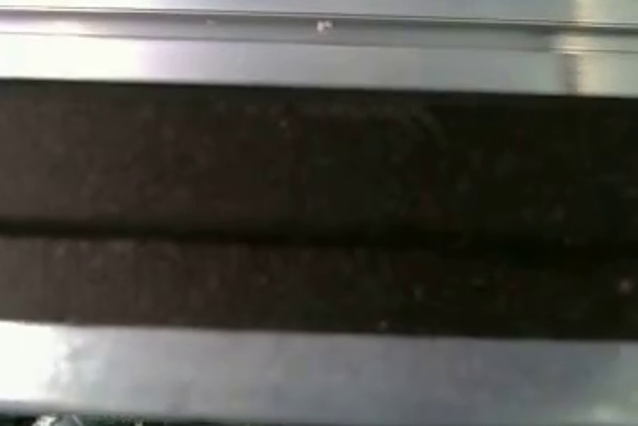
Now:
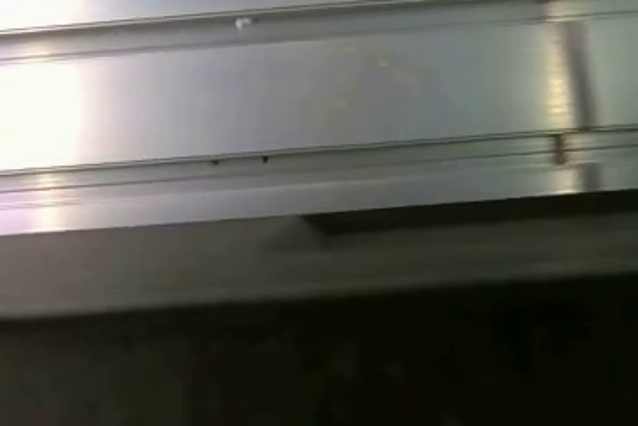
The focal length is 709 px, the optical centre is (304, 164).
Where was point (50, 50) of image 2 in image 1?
[152, 31]
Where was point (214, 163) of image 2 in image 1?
hidden
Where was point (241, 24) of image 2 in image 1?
[322, 26]
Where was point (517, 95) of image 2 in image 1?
hidden
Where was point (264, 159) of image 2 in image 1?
hidden
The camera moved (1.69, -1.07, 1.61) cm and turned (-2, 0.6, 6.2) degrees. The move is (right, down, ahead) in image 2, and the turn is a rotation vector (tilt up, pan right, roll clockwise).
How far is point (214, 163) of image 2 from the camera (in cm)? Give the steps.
Same point in image 1: hidden, so can't triangulate
Depth ≈ 21.7 cm
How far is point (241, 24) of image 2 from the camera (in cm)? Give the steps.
Same point in image 1: (322, 26)
Lens distortion: small
Corrected for the turn = (322, 26) rotated by (2, -0.6, -6.2) degrees = (298, -1)
Parallax in x = 298 - 241 = 57 px
Pixels from centre = 298 - 304 = -6 px
Depth = (focal length * move right - pixels from centre * move ahead) / parallax = (709 * 1.69 - (-6) * 1.61) / 57 = (1198.21 - (-9.66)) / 57 = 1207.87 / 57 = 21.2 cm
